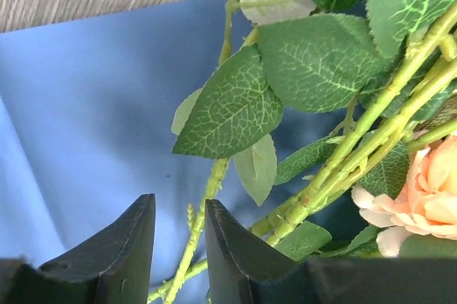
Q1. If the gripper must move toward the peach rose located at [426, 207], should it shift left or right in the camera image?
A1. Right

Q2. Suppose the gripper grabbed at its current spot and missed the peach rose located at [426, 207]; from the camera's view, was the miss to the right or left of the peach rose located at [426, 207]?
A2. Left

